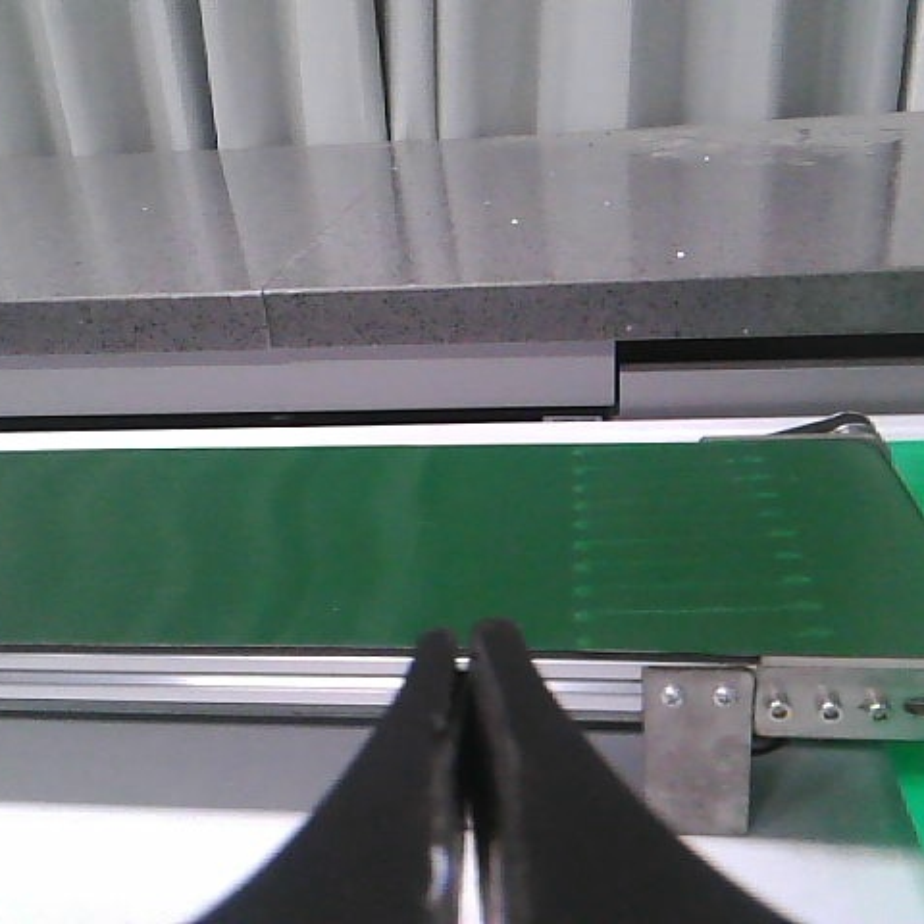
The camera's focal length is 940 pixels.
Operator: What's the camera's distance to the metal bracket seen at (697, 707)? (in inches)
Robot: 11.3 in, roughly.
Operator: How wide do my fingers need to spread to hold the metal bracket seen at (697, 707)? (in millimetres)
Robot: My estimate is 31 mm.
